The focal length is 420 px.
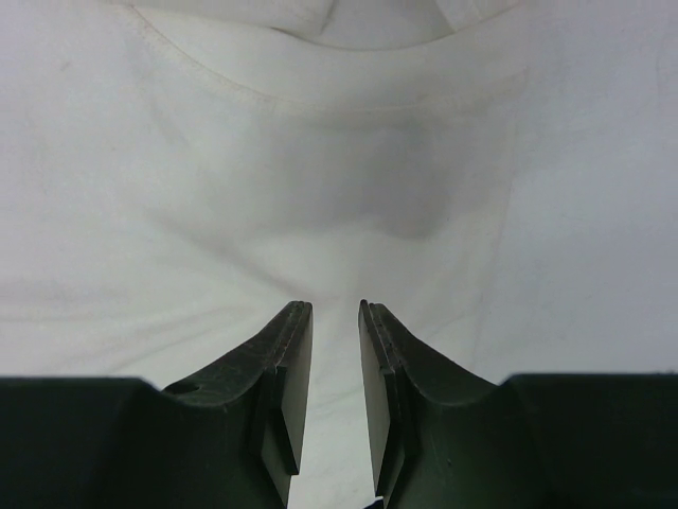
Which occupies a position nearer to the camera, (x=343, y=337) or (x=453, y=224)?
(x=453, y=224)

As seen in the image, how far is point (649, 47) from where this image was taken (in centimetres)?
16.7

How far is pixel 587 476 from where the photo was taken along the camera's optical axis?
0.090 ft

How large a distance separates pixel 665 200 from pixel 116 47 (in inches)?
9.84

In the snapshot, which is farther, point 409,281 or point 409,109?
point 409,281

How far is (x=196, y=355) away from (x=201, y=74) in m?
0.133

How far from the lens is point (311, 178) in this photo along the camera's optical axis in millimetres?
175

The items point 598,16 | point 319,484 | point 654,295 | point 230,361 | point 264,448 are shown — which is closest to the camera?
point 264,448

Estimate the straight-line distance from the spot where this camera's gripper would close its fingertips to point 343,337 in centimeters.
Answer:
7.1

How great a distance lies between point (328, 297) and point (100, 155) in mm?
114

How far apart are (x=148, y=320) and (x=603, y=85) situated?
0.741ft

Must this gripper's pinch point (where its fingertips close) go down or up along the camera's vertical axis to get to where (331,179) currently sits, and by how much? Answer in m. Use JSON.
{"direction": "up", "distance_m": 0.050}

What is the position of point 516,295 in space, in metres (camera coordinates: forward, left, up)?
(0.218, -0.094, -0.022)

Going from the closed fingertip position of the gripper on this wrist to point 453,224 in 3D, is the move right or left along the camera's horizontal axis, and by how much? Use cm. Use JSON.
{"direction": "right", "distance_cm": 5.7}

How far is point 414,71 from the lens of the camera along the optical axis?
0.160 metres

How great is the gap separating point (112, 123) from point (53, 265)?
0.229 ft

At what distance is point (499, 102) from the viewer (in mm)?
169

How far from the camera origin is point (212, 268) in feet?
0.617

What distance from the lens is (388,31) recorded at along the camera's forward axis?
152 mm

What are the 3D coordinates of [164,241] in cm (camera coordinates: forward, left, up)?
(17.9, 7.4, 0.5)

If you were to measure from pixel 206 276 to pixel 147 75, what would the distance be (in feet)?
0.279

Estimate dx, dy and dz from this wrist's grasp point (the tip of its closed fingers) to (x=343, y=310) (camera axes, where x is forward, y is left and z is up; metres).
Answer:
(0.058, -0.006, -0.010)

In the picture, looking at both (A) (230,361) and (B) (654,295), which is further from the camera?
(B) (654,295)

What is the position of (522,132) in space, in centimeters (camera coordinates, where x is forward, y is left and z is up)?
(17.7, -7.9, 5.2)

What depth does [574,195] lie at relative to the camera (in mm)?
194

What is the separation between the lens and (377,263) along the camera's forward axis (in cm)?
19.8

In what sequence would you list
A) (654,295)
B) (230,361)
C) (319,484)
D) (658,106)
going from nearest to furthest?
(230,361) < (658,106) < (654,295) < (319,484)
